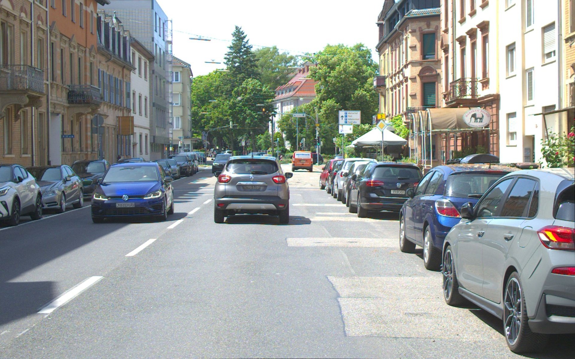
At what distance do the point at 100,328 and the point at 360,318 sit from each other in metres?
2.53

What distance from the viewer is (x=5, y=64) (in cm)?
3827

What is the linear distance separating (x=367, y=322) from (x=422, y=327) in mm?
533

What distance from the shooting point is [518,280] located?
326 inches

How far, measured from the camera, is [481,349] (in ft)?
28.3

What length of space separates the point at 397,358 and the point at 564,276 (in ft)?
4.88

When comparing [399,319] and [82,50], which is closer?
[399,319]

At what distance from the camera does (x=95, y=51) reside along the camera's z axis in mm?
57489

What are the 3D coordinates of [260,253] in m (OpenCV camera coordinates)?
(-0.40, 1.26, 16.67)

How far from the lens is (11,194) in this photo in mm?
24317

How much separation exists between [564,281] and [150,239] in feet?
41.6

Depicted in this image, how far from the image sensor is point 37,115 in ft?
142

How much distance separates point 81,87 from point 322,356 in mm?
47832

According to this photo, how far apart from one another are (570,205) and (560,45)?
28.1m

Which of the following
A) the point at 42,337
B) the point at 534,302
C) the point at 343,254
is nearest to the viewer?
the point at 534,302

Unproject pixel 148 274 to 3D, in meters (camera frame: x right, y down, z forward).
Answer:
(-1.84, 1.31, 13.74)

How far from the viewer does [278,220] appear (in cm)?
2540

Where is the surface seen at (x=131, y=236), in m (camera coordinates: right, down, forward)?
(-3.07, 1.21, 20.44)

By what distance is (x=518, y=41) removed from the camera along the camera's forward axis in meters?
40.9

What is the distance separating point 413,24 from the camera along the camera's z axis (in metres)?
73.1

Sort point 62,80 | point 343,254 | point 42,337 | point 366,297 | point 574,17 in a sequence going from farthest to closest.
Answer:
point 62,80, point 574,17, point 343,254, point 366,297, point 42,337

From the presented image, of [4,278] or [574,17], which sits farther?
[574,17]
